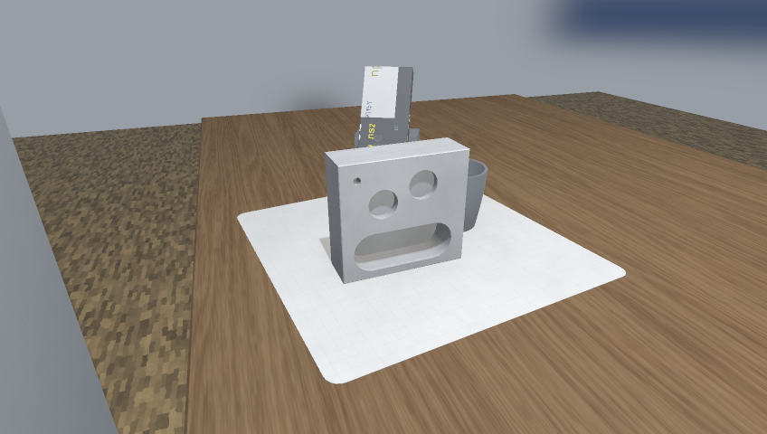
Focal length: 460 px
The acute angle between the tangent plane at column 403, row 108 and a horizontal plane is 59 degrees.
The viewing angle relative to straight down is 65 degrees.
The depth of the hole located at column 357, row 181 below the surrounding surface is 0.4 inches.
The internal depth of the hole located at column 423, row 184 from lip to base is 0.2 inches.
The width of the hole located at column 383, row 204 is 1.0 inches.
